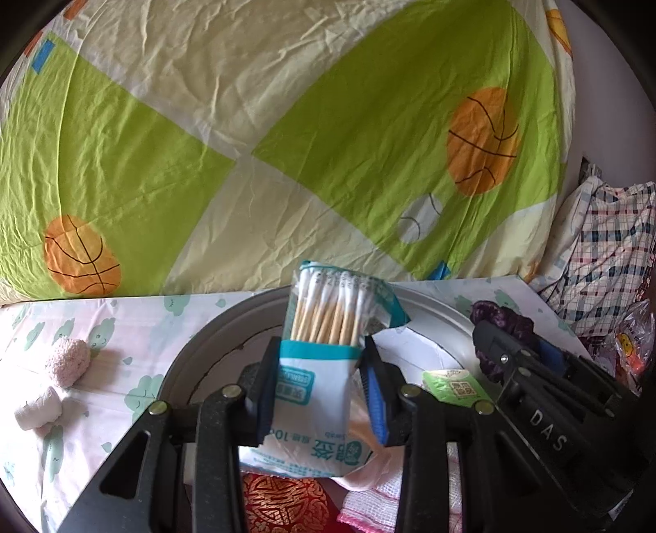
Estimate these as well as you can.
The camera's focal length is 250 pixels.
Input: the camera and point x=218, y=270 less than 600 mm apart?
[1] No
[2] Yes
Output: [2]
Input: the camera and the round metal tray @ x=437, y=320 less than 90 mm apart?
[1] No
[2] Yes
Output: [1]
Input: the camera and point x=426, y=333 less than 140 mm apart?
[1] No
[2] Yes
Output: [1]
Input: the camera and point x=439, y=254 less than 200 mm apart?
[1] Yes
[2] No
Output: [2]
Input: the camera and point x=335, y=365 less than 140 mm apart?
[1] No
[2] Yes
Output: [2]
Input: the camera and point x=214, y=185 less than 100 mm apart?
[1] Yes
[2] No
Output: [2]
